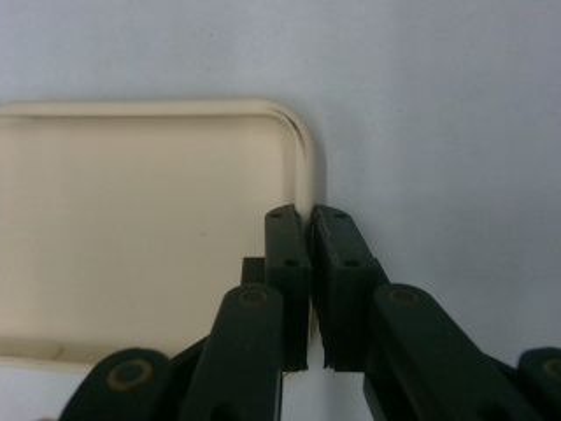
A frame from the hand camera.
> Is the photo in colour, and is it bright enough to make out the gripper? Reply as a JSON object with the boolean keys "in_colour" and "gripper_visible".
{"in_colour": true, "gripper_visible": true}
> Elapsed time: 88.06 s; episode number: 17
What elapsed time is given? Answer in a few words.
88.06 s
> Depth reading at the spot near x=113, y=237?
It's 113 mm away.
> Could you tell me how far apart pixel x=283, y=86 and pixel x=372, y=242 really are?
About 53 mm apart.
> Measure how far pixel x=290, y=34 and pixel x=370, y=220 are from each other.
It comes to 59 mm.
> What is the distance between the spot near x=113, y=237 and pixel x=398, y=34, measured point to point?
About 100 mm.
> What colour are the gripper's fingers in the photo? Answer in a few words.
Black
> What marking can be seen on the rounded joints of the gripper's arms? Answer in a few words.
Brownish ring-shaped circles
